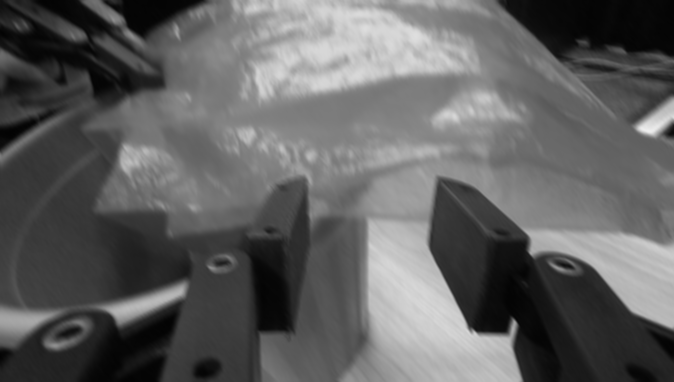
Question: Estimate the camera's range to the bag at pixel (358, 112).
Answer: The bag at pixel (358, 112) sits about 15.2 centimeters away.

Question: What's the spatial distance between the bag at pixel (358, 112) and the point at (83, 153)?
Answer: Best guess: 20.2 centimeters.

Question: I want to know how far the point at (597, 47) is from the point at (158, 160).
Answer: About 233.6 centimeters, straight-line.

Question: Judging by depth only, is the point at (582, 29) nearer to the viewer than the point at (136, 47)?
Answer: no

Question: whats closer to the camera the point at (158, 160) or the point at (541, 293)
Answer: The point at (541, 293).

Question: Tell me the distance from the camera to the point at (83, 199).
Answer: About 23.1 centimeters.

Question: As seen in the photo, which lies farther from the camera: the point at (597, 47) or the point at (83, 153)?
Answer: The point at (597, 47) is deeper.

